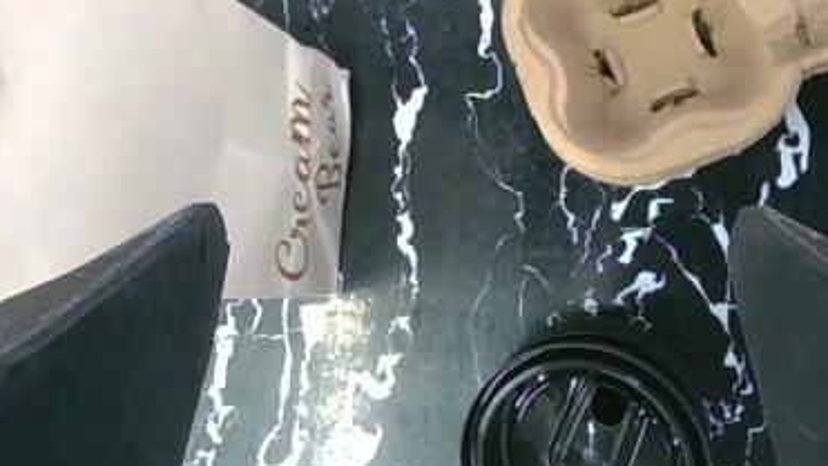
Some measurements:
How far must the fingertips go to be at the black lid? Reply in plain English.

Around 20.3 centimeters, I'd say.

